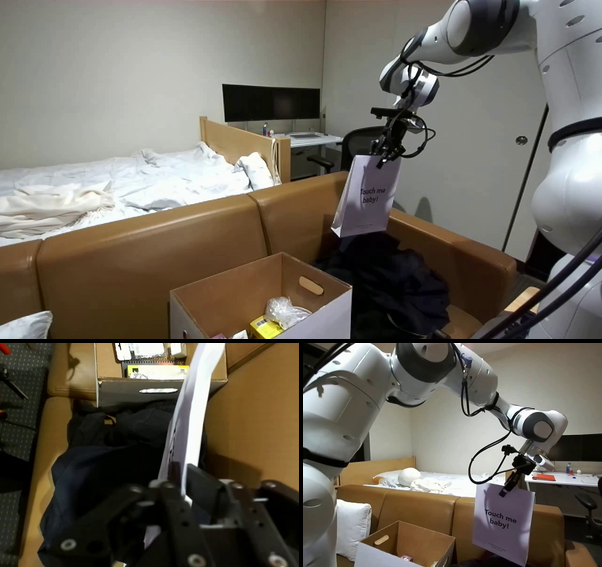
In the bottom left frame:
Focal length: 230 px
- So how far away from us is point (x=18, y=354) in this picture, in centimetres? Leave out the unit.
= 128.0
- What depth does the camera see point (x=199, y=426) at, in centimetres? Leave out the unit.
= 17.1
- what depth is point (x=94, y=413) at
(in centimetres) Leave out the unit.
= 68.0
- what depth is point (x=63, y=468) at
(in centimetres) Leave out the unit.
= 56.6
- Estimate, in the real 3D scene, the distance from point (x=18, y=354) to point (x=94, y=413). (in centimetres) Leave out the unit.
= 94.8
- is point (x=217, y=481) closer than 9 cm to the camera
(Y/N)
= N
